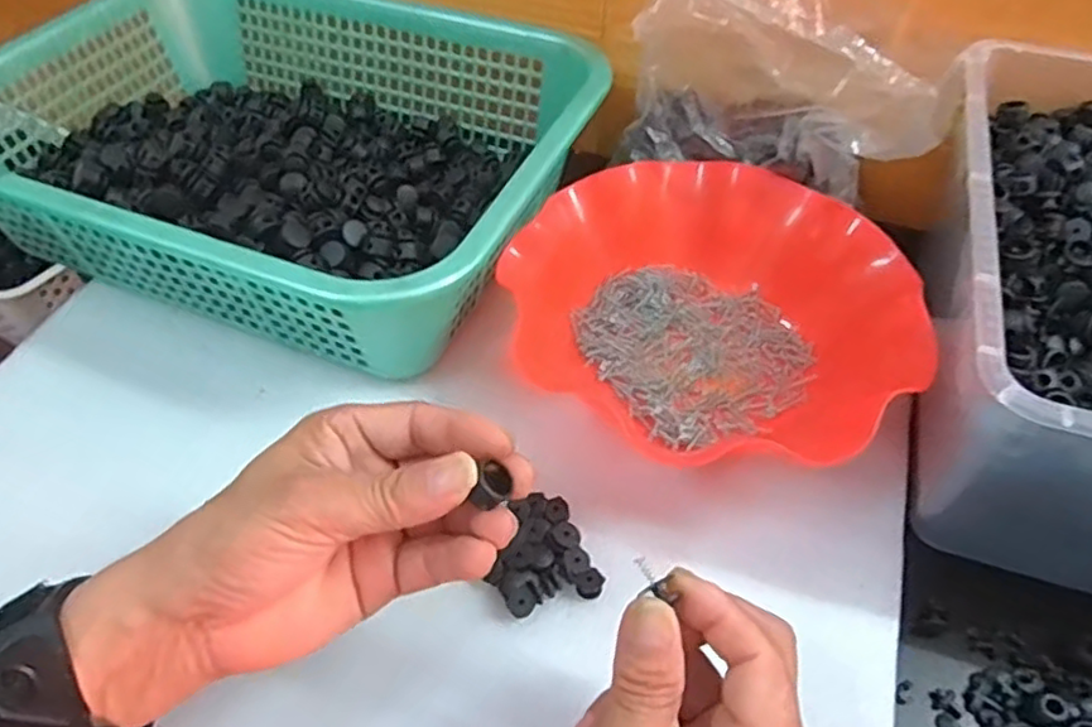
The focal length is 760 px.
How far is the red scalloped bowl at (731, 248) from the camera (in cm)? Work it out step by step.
Edges: (511, 336), (936, 339)
True size ≈ 25.0 cm
Apparent size = √((936 - 511)² + (339 - 336)²) = 425 px
Distance from the camera = focal length × true size / apparent size = 760 × 25.0 / 425 = 44.7 cm
